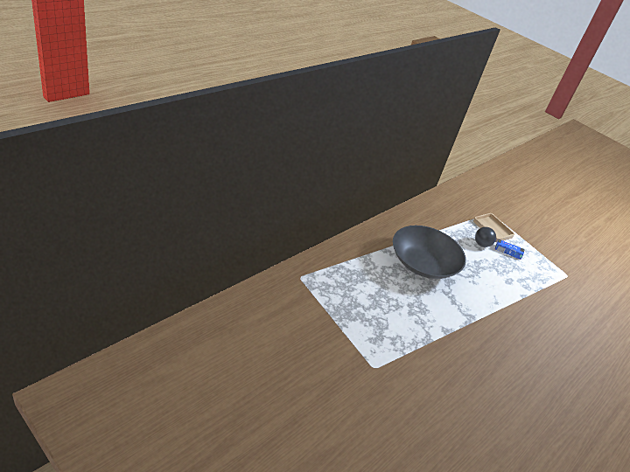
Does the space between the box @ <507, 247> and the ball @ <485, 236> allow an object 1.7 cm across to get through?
no
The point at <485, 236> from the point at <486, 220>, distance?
about 11.2 cm
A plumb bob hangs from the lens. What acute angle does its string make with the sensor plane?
about 39 deg
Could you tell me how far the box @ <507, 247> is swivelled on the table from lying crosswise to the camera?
about 22 deg
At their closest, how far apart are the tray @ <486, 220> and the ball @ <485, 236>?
about 1.8 cm
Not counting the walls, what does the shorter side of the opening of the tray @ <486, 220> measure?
about 5.0 cm
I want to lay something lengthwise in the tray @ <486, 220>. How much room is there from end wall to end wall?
about 7.2 cm
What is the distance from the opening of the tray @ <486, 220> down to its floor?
about 0.8 cm
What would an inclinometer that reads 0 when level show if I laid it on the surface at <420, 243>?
about 37 deg
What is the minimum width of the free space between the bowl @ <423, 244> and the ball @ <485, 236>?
about 7.4 cm
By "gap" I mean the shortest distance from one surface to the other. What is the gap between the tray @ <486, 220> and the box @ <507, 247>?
about 0.8 cm
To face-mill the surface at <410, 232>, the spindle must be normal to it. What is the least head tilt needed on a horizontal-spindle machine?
about 34 deg
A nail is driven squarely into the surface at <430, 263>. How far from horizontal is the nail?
about 90 deg
